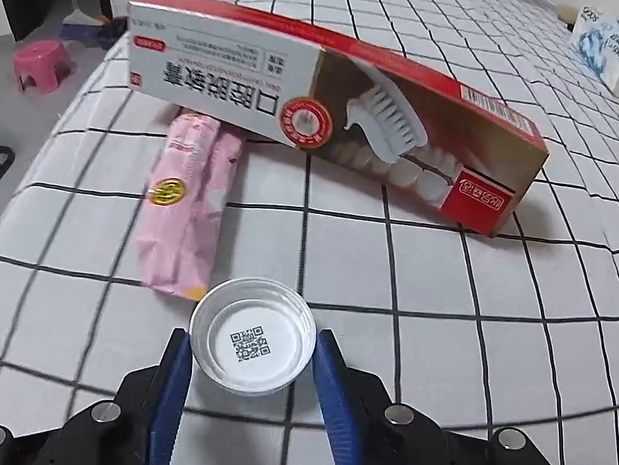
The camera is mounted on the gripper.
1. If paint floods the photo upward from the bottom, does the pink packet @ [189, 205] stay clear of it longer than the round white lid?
yes
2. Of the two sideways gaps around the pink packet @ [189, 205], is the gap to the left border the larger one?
no
